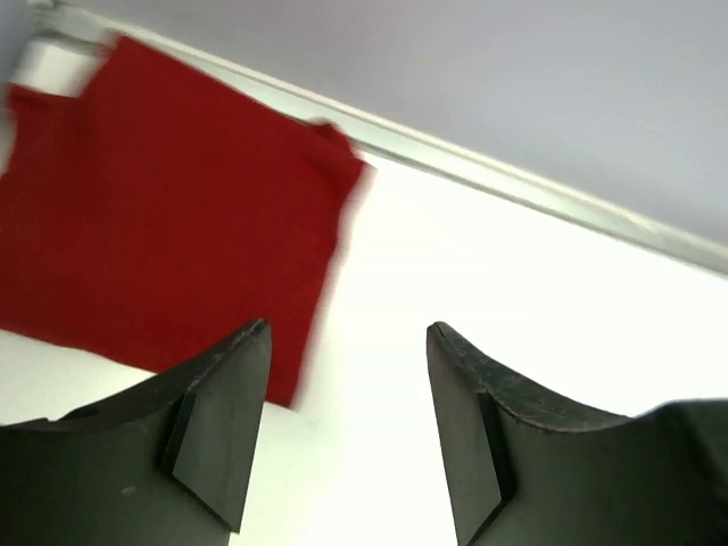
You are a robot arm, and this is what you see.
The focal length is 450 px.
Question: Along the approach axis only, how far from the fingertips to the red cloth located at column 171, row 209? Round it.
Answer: Approximately 7 inches.

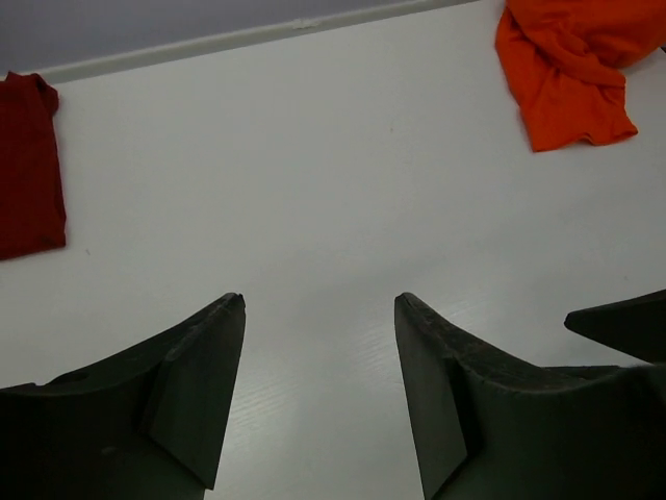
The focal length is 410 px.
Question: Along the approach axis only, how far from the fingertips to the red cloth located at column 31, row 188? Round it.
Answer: Approximately 9 inches.

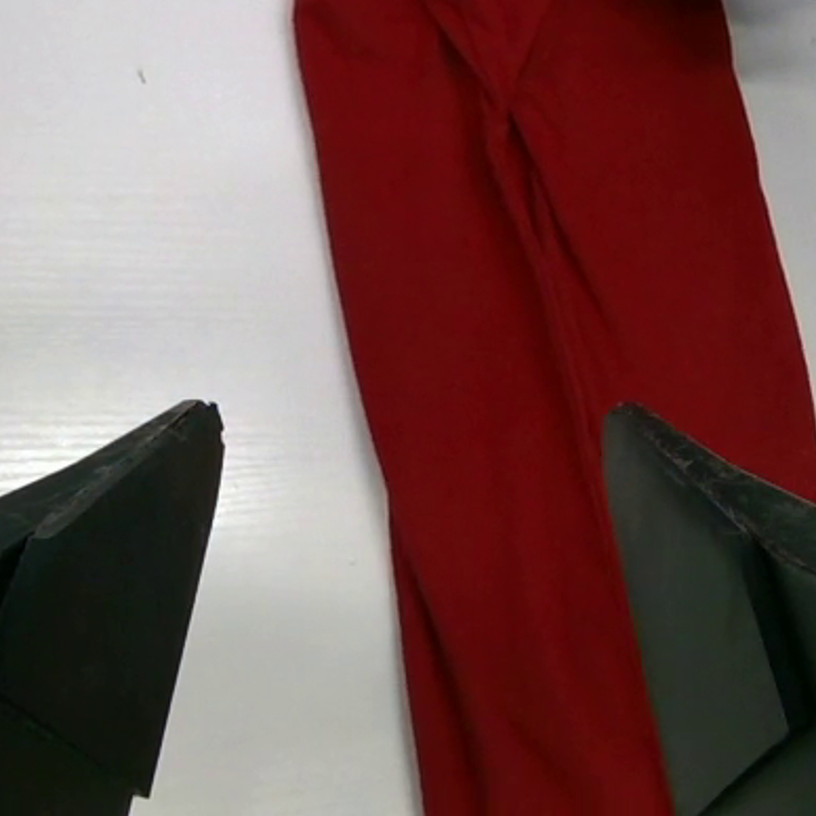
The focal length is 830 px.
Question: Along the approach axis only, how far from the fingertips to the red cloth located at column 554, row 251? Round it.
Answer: Approximately 7 inches.

